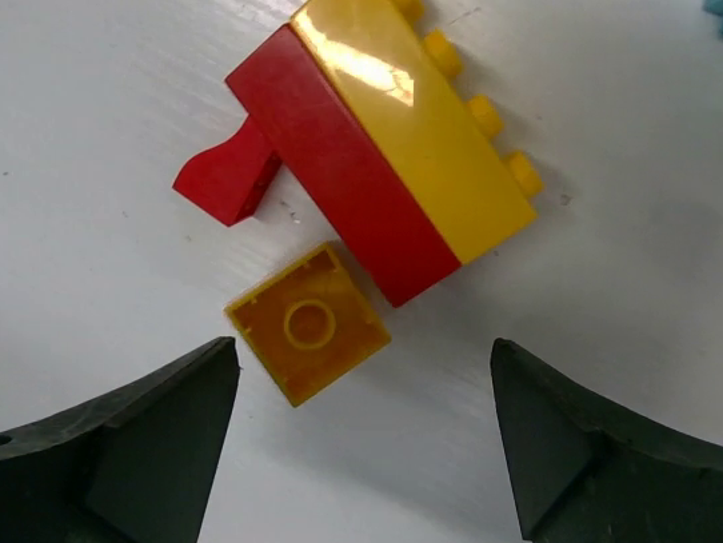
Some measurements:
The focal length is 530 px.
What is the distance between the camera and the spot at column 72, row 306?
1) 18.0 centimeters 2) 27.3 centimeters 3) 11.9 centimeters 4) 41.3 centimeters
1

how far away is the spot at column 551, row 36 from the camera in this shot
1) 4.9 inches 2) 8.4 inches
1

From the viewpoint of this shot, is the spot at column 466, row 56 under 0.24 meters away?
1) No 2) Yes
2

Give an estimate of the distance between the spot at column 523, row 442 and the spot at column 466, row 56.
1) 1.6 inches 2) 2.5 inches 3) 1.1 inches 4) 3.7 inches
4

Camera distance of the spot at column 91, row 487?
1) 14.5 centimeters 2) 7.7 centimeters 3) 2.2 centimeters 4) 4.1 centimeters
2

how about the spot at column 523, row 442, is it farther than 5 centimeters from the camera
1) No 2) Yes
2

